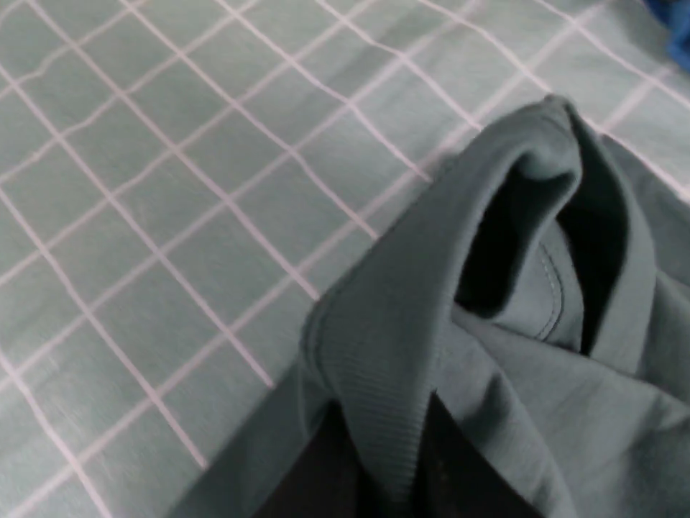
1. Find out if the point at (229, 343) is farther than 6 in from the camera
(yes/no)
yes
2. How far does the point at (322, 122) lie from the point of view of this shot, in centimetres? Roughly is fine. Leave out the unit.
32
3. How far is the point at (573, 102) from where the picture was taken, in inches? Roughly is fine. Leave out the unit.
12
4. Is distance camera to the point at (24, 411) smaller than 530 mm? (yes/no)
yes
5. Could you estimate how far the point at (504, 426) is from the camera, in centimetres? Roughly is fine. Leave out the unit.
22
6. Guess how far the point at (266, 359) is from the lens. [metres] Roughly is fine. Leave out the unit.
0.27
